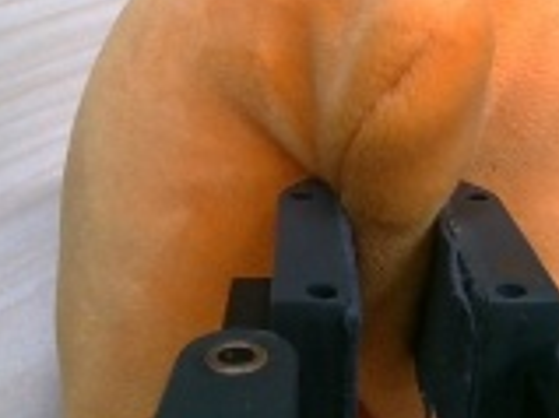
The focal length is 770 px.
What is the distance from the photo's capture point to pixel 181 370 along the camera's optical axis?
0.07 m

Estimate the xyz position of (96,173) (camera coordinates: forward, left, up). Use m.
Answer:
(0.119, 0.028, 0.005)

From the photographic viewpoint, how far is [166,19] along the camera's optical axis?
0.11 meters

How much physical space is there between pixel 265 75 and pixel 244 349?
39 millimetres

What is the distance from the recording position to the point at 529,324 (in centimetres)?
7.5

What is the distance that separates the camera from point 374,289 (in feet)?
0.33

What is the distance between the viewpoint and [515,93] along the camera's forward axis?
103 millimetres

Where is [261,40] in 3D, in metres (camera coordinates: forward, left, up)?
(0.097, 0.002, 0.022)

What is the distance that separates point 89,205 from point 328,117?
45 mm

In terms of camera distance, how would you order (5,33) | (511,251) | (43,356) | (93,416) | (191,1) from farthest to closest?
1. (5,33)
2. (43,356)
3. (93,416)
4. (191,1)
5. (511,251)

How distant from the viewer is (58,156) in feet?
0.70

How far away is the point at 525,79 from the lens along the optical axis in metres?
0.10

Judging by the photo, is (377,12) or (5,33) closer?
(377,12)

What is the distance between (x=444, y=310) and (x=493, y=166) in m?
0.03

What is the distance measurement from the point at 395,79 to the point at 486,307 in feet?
0.10

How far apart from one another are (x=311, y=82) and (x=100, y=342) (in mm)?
54

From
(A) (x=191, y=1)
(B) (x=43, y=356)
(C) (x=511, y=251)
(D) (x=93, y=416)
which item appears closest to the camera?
(C) (x=511, y=251)

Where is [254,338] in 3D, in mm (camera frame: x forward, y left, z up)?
(74, 2, -13)

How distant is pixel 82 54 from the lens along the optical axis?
24.2 centimetres

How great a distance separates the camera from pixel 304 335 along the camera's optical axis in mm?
78

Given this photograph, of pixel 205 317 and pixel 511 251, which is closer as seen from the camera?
pixel 511 251

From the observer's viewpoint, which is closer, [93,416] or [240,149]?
[240,149]

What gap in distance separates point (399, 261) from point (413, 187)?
0.01m
